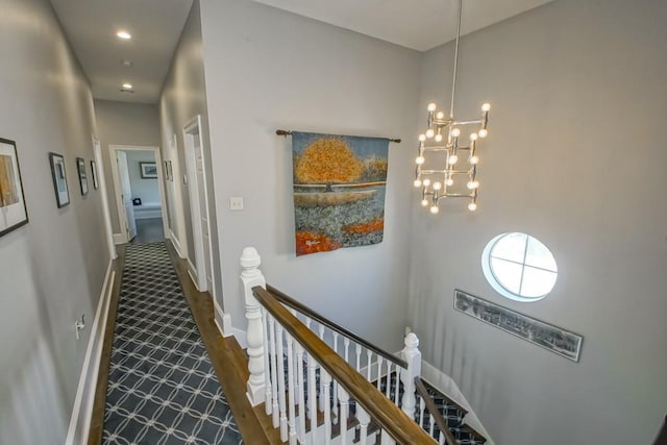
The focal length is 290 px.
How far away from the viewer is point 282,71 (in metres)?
2.56

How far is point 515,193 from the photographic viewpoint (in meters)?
2.75

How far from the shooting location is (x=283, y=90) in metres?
2.59

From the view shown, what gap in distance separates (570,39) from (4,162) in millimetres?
3592

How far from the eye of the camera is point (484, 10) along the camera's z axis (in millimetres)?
2551

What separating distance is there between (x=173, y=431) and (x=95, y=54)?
4.21m

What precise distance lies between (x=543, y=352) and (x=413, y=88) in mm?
3056

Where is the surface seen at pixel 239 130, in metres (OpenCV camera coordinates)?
(-0.79, -0.76, 2.43)

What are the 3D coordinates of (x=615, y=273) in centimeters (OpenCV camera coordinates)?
(212, 38, 219)

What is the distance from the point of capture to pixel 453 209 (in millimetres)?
3305

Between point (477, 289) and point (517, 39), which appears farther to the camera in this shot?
point (477, 289)

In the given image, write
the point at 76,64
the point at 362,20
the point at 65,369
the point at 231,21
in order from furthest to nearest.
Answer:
the point at 76,64 > the point at 362,20 > the point at 231,21 > the point at 65,369

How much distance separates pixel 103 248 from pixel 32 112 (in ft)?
8.41

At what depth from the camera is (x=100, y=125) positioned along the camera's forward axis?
17.9ft

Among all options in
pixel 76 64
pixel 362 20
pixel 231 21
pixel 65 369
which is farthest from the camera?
pixel 76 64

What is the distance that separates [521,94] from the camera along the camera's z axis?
2.63 meters

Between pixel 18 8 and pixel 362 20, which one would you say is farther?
pixel 362 20

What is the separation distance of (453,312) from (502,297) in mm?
635

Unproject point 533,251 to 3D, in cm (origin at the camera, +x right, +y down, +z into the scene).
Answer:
(198, 29, 289)

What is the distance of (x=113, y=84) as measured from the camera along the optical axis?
464cm

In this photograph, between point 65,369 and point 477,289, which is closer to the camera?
point 65,369

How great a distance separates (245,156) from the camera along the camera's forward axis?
8.14ft

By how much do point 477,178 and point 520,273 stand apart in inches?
42.1
